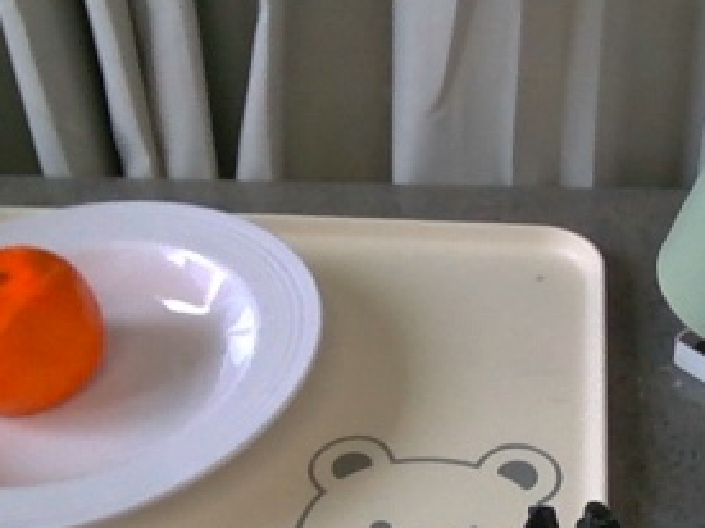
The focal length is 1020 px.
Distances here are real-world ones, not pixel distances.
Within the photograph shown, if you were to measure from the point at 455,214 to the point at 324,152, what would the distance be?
0.100 m

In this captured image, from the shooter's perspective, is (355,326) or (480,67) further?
(480,67)

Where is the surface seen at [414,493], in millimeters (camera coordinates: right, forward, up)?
(25, 407, -92)

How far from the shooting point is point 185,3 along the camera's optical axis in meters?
0.576

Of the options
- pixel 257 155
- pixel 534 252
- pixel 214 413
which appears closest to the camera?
pixel 214 413

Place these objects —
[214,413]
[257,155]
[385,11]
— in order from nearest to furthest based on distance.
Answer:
[214,413] → [385,11] → [257,155]

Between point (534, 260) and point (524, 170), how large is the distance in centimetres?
8.3

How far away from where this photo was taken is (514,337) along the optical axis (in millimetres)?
485

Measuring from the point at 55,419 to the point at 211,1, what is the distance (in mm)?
254

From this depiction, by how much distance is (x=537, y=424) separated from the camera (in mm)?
433

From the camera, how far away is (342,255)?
0.558 meters

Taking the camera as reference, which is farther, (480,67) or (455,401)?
(480,67)

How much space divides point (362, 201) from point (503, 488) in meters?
0.246

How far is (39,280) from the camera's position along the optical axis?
454 mm

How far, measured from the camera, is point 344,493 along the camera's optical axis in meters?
0.412

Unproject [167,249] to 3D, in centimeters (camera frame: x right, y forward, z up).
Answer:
(-9.0, 52.1, 0.7)

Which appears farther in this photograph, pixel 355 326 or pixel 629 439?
pixel 355 326

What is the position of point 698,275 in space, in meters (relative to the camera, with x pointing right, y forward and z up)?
(0.134, 0.383, -0.004)

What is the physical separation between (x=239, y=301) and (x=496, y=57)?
0.638 feet

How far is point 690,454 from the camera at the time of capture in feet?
1.346

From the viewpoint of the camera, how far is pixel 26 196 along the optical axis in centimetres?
64.5

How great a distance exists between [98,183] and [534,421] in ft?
1.108

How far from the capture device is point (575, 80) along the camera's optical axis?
22.22 inches
